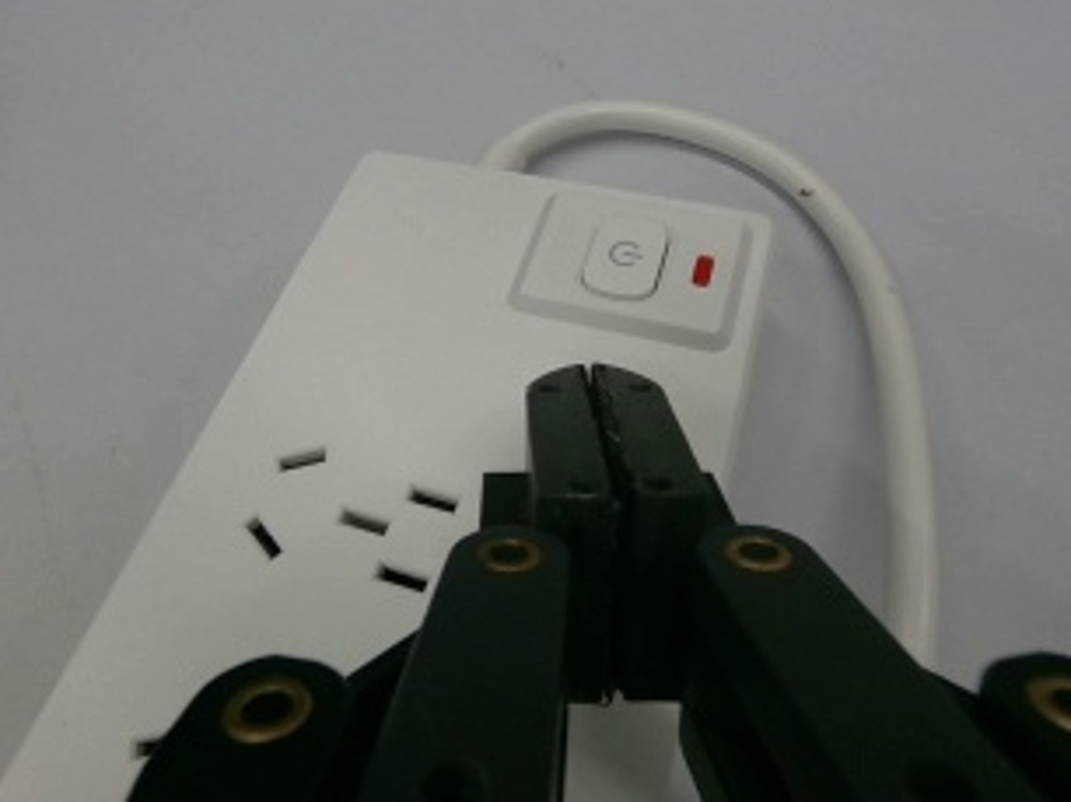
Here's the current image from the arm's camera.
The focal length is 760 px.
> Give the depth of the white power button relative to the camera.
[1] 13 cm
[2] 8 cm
[1] 13 cm
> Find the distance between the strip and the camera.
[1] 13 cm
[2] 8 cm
[1] 13 cm
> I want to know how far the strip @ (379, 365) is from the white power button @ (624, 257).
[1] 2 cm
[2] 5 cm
[2] 5 cm
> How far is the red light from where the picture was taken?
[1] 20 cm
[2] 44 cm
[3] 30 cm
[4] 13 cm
[4] 13 cm
